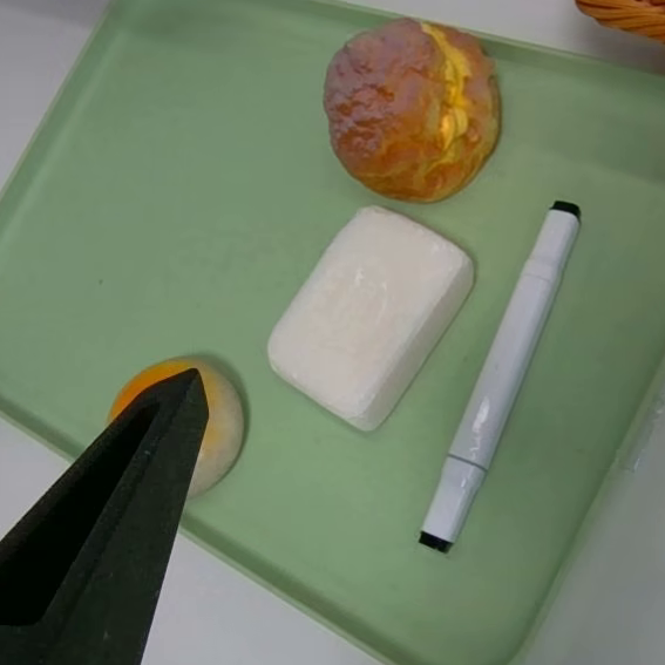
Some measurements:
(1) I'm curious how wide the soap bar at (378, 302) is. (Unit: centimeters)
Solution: 6.2 centimeters
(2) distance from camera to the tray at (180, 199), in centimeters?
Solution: 40.4 centimeters
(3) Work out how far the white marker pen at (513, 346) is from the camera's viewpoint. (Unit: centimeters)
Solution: 30.7 centimeters
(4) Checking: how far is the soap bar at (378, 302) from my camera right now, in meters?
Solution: 0.318 meters
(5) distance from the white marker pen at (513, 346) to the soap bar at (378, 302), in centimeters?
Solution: 5.9 centimeters
